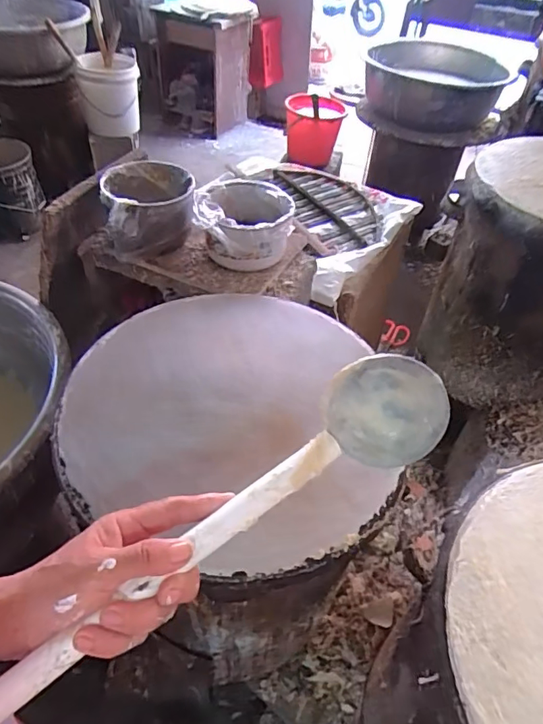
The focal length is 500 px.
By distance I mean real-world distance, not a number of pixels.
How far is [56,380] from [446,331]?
82.5 cm

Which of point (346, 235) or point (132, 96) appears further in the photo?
point (132, 96)

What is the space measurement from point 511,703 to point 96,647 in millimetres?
326

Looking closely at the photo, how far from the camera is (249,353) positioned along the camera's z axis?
60.9cm

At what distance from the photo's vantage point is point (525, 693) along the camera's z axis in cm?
40.1

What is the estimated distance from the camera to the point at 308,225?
46.80 inches

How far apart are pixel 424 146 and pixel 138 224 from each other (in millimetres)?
1436

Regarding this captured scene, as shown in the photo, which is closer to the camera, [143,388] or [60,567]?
[60,567]

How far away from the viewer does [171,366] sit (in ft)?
1.964

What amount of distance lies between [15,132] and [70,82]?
16.47 inches

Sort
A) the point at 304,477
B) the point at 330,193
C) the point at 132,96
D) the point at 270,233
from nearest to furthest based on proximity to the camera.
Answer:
1. the point at 304,477
2. the point at 270,233
3. the point at 330,193
4. the point at 132,96

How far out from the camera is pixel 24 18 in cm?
172.7

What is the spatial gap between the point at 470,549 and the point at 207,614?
291mm

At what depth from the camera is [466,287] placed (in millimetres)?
1029

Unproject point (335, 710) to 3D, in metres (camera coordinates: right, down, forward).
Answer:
(0.100, 0.542, 0.781)

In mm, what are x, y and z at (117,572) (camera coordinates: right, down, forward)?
(-92, 125, 299)

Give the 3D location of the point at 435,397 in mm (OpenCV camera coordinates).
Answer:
(124, 27, 379)

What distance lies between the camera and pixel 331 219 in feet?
3.854

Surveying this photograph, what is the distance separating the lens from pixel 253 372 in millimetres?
590

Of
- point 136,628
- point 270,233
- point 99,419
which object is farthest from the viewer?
point 270,233

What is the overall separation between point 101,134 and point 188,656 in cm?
208.9

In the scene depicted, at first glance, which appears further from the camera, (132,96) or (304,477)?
(132,96)

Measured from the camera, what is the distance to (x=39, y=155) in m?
2.363
